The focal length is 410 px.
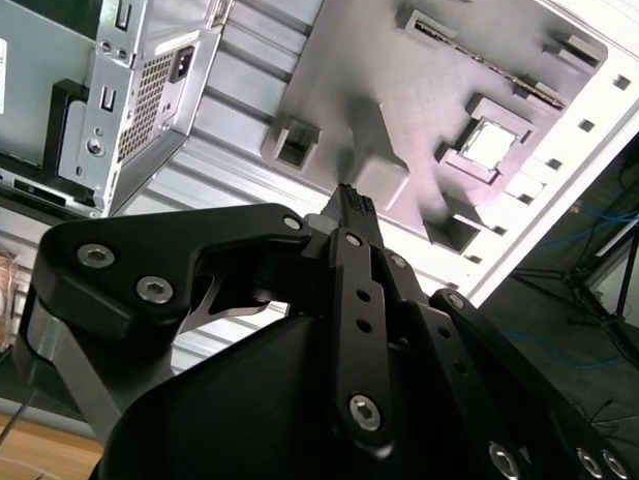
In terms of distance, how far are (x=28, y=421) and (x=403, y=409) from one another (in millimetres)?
985

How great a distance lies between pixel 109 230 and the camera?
0.269ft

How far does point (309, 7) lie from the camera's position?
31.3cm

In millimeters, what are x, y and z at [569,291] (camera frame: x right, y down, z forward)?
(871, 179, 1418)

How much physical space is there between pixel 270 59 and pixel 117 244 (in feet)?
0.97

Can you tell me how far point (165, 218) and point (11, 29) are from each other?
166 millimetres

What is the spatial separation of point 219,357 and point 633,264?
4.628ft

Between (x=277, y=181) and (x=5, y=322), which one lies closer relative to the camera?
(x=277, y=181)

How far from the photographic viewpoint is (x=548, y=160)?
0.37m

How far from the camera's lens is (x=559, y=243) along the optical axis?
139.2cm

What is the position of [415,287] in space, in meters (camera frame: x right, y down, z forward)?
(0.028, 0.014, 0.121)

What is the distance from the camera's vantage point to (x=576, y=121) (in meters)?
0.35

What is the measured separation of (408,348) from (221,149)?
321mm

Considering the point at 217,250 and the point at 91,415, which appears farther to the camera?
the point at 217,250

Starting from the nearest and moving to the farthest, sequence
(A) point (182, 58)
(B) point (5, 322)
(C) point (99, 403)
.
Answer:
(C) point (99, 403), (A) point (182, 58), (B) point (5, 322)

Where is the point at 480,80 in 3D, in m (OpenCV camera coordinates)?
(0.131, -0.130, 0.330)

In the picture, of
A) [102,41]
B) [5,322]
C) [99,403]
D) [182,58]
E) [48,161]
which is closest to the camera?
[99,403]

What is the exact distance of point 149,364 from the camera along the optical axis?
0.07 m

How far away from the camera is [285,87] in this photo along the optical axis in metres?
0.34

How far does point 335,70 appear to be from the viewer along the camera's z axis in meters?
0.33

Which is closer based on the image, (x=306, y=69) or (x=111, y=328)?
(x=111, y=328)

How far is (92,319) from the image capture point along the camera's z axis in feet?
0.23

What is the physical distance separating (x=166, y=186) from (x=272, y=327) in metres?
0.35
